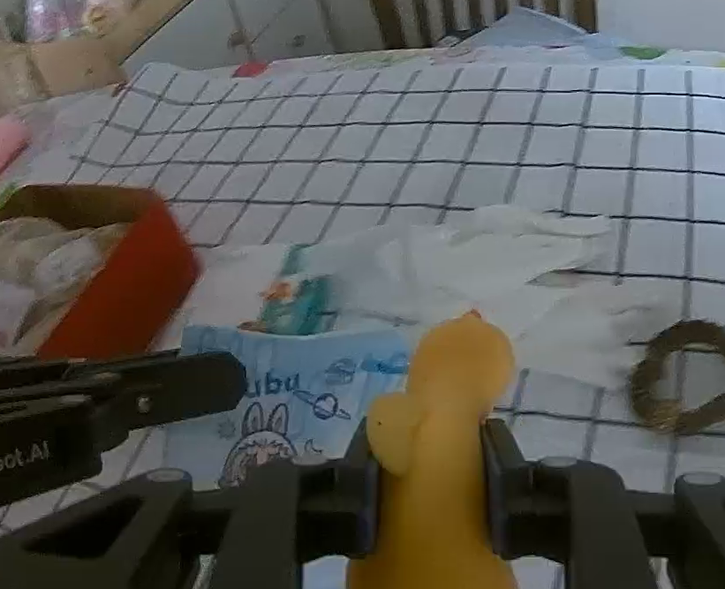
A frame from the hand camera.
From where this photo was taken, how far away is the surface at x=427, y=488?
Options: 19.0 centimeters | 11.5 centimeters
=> 11.5 centimeters
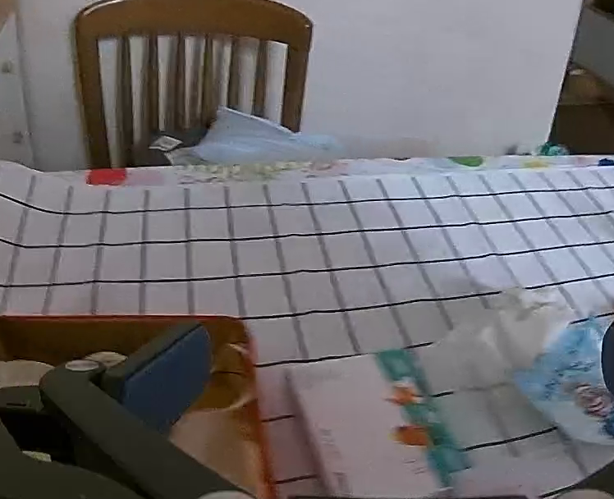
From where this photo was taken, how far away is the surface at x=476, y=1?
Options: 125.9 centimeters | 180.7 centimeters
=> 125.9 centimeters
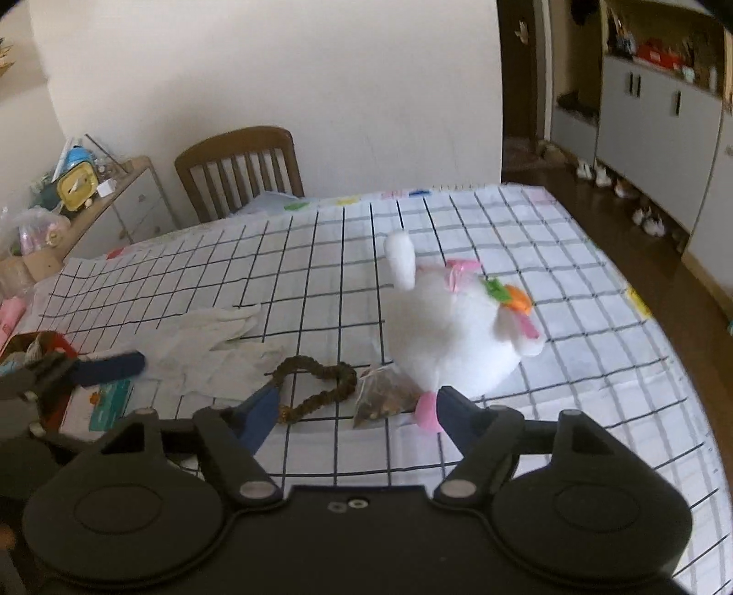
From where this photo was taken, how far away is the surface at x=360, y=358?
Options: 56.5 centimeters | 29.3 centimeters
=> 29.3 centimeters
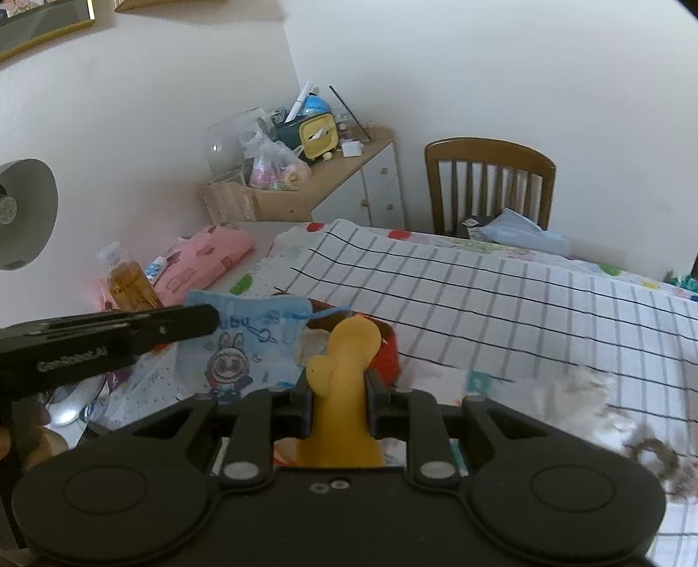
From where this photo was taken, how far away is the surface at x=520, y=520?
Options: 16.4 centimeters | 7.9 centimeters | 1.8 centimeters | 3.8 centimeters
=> 3.8 centimeters
